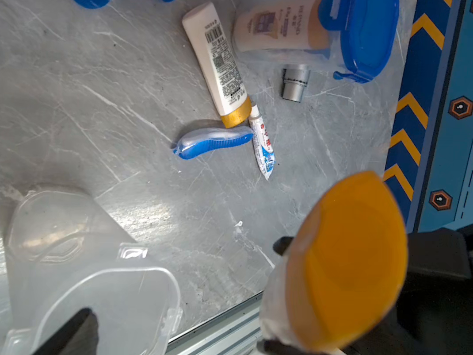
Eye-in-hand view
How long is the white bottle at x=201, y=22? Maybe 11.9 cm.
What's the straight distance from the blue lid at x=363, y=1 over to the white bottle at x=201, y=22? ~13.8 cm
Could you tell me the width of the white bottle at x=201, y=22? 3.5 cm wide.
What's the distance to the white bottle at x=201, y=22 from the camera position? The white bottle at x=201, y=22 sits about 27.6 cm away.
